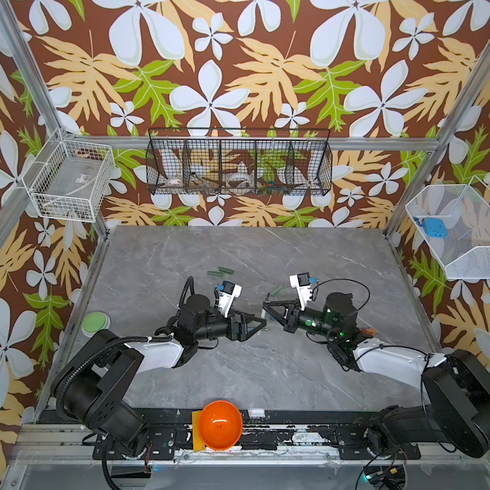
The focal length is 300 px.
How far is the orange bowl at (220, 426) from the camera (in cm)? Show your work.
Edge pixels: (203, 409), (237, 442)
Actual size ≈ 11.5 cm
Apparent size = √((237 − 203)² + (442 − 409)²) = 47 px
Distance = focal length × actual size ÷ apparent size = 300 × 11.5 ÷ 47 = 73.4 cm
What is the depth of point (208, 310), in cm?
70.1
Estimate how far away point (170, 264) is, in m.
1.126
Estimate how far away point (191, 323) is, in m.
0.684
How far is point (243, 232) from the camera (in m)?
1.236
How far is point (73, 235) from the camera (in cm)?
105.6
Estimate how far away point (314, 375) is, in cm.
87.1
